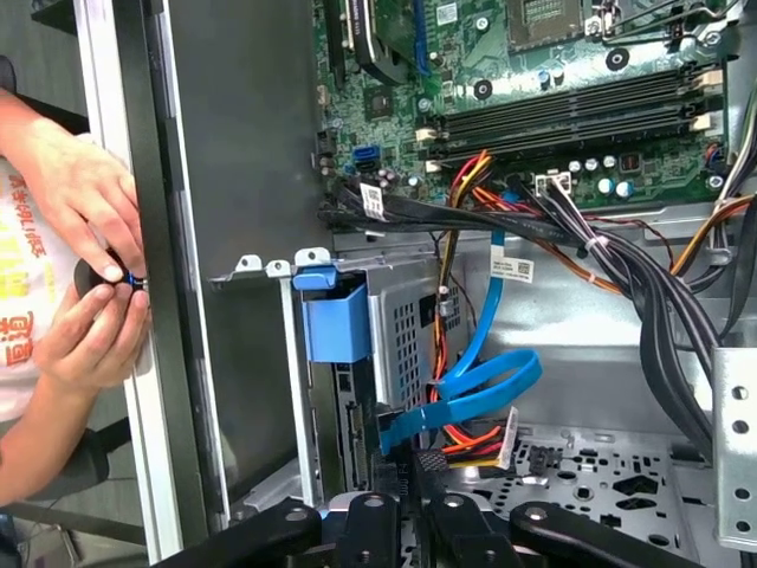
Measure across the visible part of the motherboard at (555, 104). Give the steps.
Real size ≈ 24.3 cm
Edge pixels: (319, 104), (725, 104)
Size in the image = 725 - 319 = 406 px
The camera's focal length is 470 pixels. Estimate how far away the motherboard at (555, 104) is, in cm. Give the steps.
Distance from the camera = focal length × real size / size in the image = 470 × 24.3 / 406 = 28.1 cm
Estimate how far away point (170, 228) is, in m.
0.206
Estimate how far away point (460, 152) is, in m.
0.295
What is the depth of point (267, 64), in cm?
28.9
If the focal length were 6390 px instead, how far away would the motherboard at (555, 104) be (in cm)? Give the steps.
Distance from the camera = focal length × real size / size in the image = 6390 × 24.3 / 406 = 382.5 cm
